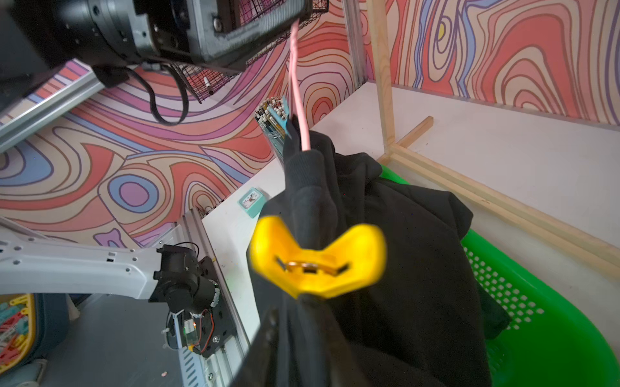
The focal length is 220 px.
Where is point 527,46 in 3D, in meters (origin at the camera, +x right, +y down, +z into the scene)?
(0.458, -0.274, 0.434)

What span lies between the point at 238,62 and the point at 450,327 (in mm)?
292

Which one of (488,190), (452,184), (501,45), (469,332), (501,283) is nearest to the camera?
(469,332)

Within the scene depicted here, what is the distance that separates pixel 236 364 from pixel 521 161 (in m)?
0.629

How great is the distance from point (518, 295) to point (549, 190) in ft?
0.810

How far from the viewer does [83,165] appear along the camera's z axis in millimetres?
498

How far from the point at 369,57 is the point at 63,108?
819mm

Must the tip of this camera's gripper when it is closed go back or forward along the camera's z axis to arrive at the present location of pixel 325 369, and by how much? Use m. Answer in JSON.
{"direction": "back", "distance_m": 0.038}

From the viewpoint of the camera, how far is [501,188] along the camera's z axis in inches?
15.57

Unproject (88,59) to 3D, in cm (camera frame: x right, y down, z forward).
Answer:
(-18.5, -11.0, 18.9)

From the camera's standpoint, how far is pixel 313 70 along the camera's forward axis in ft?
2.316

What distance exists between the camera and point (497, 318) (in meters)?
0.258

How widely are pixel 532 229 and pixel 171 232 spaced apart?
0.804 metres

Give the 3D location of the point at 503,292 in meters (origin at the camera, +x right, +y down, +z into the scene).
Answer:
(0.239, 0.108, 0.252)

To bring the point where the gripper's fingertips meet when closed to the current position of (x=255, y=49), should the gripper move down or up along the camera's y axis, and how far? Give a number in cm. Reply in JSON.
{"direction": "up", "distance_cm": 15.2}

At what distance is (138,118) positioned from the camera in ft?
1.691

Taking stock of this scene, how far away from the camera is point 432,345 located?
0.198 meters

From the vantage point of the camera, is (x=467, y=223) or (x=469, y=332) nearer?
(x=469, y=332)

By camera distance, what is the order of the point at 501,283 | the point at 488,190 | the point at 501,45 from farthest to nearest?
the point at 501,45 > the point at 488,190 > the point at 501,283

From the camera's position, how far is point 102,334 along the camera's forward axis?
1.668 feet

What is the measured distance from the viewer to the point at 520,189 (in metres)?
0.384

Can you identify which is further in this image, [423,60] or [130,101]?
[423,60]

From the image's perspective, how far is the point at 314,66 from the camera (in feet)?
2.295

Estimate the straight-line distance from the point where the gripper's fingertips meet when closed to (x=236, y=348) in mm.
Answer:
379

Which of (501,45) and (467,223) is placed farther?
(501,45)

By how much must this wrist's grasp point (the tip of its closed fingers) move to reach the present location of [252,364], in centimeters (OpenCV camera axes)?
(-1.3, -0.8, -3.8)

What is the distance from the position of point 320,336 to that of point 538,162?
1.829 ft
